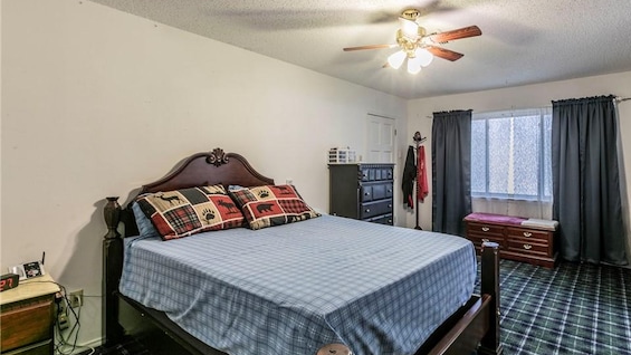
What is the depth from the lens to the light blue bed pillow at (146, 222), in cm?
228.7
